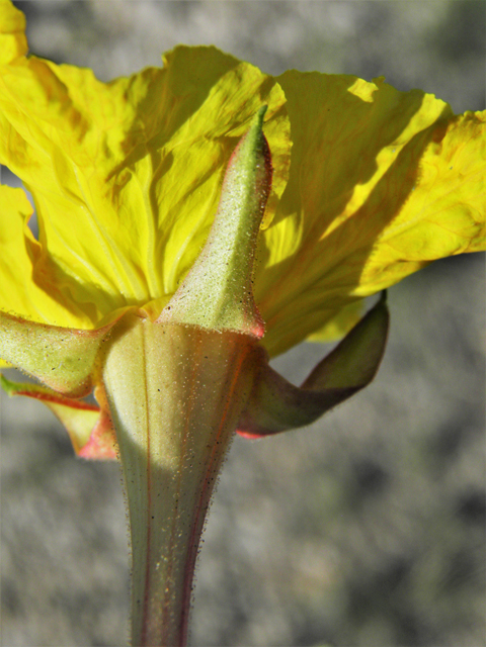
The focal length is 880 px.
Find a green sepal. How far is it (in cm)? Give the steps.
Pixel: (229, 246)
Opposite edges: (209, 329), (265, 106)
Span in pixels = sqrt((265 - 209)^2 + (329 - 106)^2) = 230 px
Actual span ≈ 1.3 cm
Depth = focal length * actual span / span in pixels = 880 * 1.3 / 230 = 5.0 cm
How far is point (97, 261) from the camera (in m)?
0.059
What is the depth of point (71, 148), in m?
0.053
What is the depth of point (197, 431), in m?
0.058
